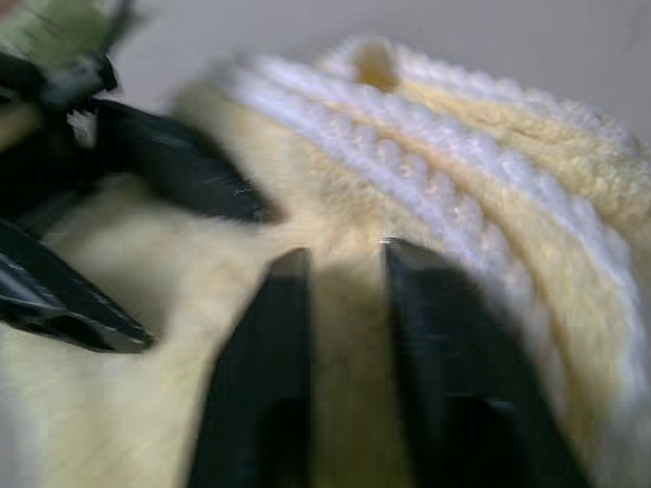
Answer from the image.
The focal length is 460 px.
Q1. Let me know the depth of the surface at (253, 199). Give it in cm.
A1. approximately 12 cm

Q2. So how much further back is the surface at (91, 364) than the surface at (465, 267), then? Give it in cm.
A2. approximately 2 cm

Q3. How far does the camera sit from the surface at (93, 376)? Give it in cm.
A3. approximately 11 cm

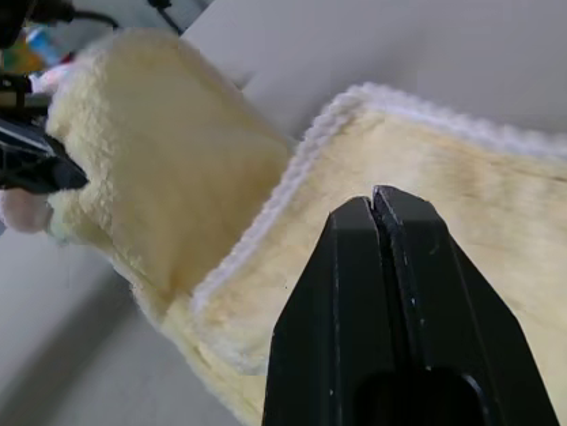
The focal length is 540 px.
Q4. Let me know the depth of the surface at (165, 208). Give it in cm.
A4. approximately 23 cm

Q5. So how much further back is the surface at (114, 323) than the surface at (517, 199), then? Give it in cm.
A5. approximately 17 cm

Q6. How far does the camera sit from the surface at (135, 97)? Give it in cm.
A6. approximately 23 cm

